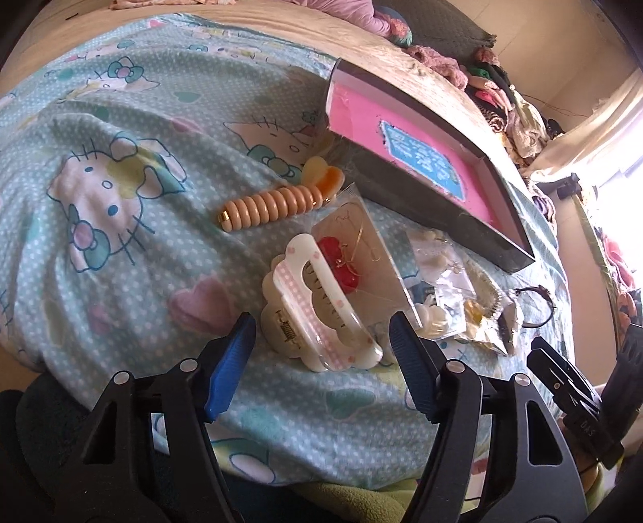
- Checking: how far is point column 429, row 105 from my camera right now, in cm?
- 46.1 cm
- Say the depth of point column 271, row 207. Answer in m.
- 0.136 m
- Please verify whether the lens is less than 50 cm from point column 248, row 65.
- yes
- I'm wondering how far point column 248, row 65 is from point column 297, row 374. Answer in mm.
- 278 mm
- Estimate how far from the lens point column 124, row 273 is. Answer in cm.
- 9.8 cm
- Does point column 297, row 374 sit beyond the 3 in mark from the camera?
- yes
